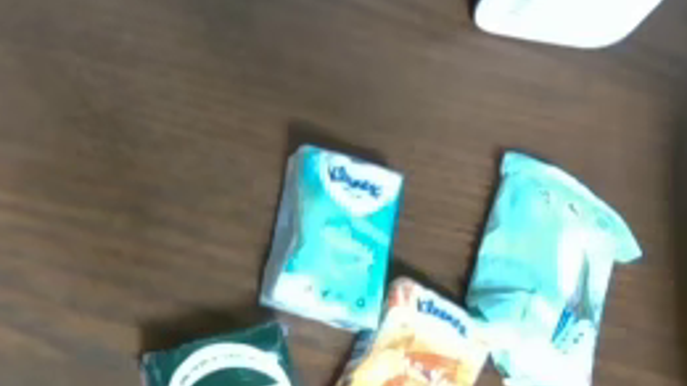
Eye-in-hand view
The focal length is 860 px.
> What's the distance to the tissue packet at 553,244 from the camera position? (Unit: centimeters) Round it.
~40 cm
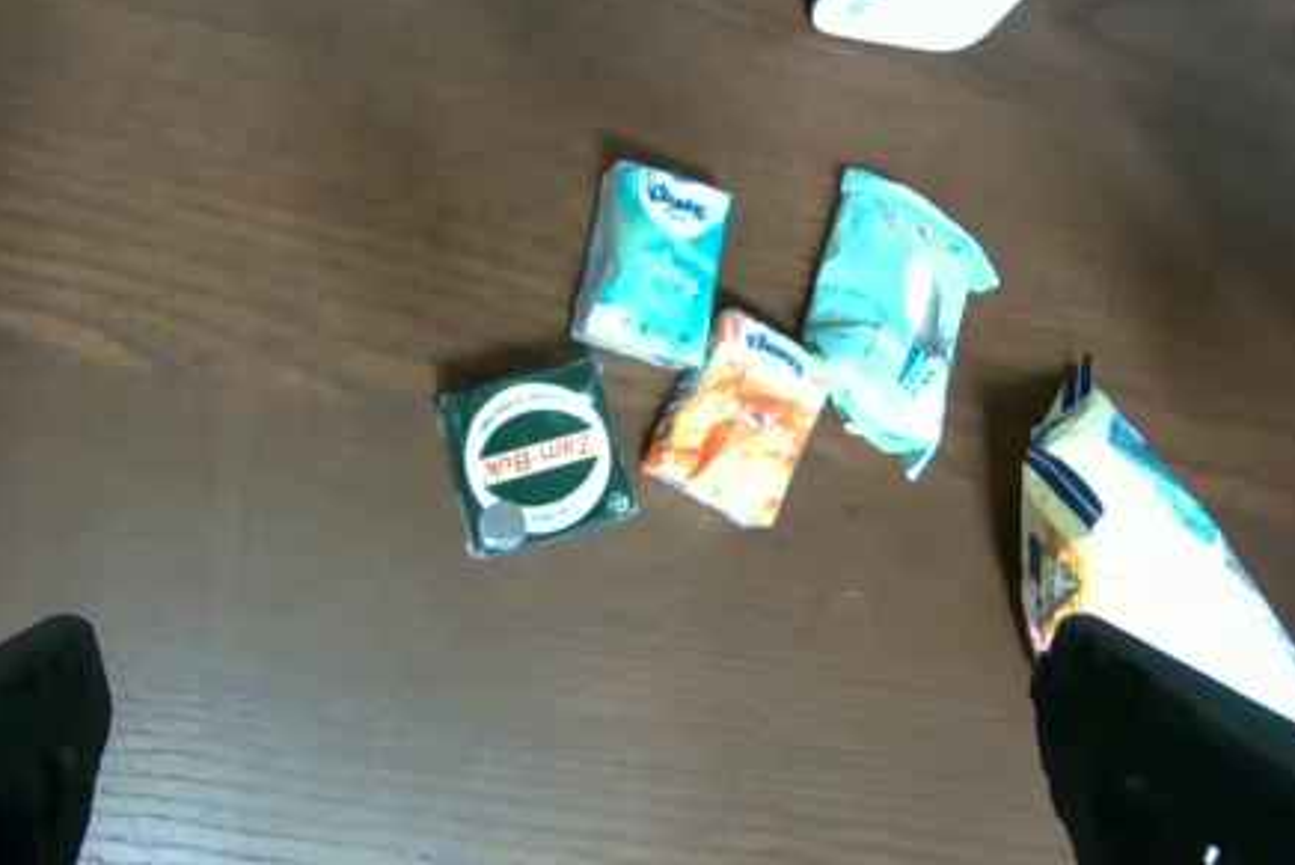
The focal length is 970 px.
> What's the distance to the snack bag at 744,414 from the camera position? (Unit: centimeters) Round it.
~38 cm
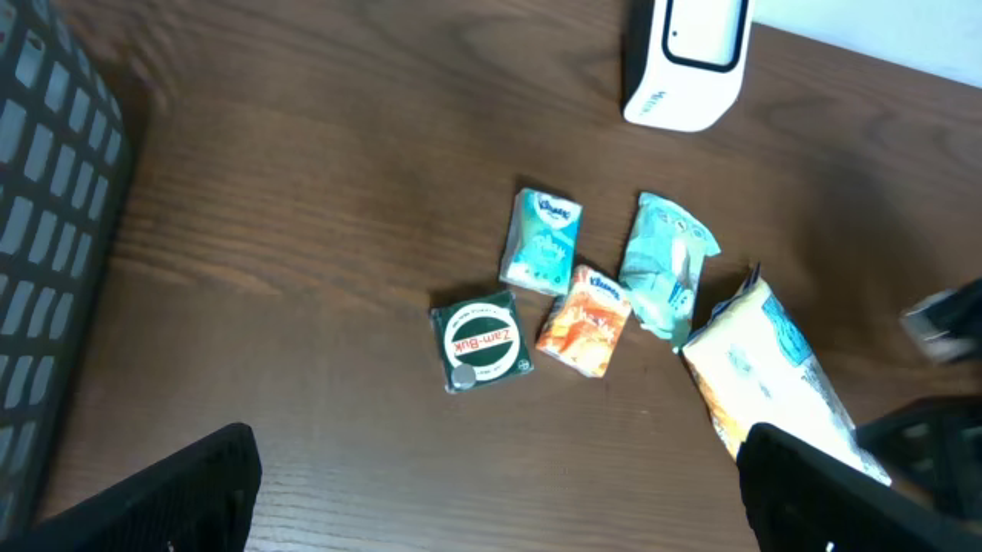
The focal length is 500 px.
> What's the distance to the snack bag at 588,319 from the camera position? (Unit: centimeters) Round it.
~38 cm
